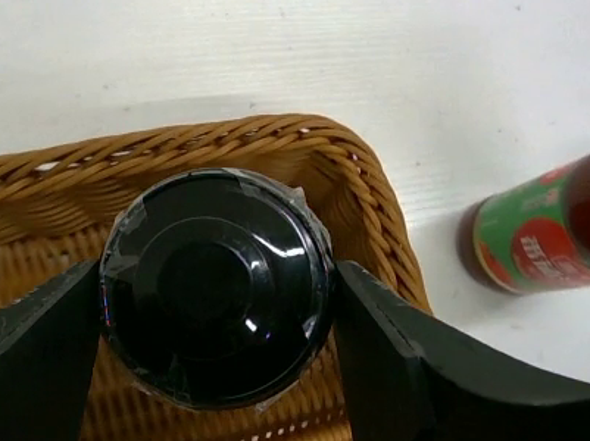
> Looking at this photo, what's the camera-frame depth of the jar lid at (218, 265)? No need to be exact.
13 centimeters
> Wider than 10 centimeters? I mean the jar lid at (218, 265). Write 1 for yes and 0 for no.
0
